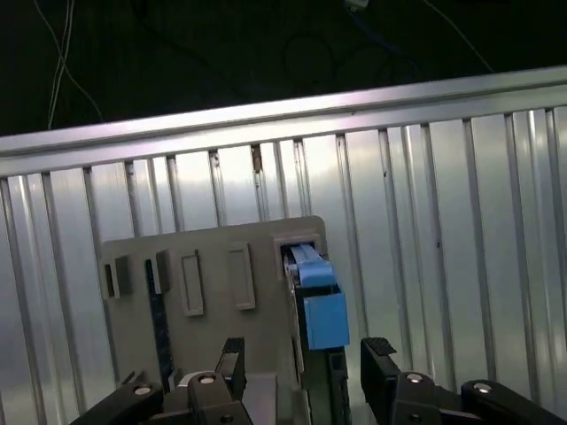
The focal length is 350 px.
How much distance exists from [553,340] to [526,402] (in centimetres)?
31.0

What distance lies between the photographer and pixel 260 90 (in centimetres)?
113.8

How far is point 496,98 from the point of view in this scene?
0.323 meters

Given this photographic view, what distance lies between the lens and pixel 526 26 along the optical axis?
1112 mm

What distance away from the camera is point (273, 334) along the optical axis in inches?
12.68

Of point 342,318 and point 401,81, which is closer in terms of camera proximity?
point 342,318

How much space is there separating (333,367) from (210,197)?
0.200 m

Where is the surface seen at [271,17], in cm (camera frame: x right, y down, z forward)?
(-3.2, -64.2, 112.4)

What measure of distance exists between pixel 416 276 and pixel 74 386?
343 mm

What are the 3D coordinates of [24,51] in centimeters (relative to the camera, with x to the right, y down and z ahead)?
(-84.2, -53.9, 113.9)

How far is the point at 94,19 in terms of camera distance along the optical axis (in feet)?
3.721

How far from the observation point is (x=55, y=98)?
113.8 centimetres

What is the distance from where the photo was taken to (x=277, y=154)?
328mm

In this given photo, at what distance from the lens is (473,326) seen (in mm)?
331

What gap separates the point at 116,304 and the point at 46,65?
1177 millimetres

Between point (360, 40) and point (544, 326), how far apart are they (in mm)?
1038

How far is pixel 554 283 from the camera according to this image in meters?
0.330

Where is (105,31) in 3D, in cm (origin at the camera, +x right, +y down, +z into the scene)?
(-57.3, -60.4, 113.5)

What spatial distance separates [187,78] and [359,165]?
984 mm

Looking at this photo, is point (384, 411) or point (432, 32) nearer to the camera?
point (384, 411)

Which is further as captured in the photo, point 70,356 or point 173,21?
point 173,21

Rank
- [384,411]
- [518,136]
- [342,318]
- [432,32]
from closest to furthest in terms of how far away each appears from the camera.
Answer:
[384,411] < [342,318] < [518,136] < [432,32]

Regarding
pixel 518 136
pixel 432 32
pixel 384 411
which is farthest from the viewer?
pixel 432 32
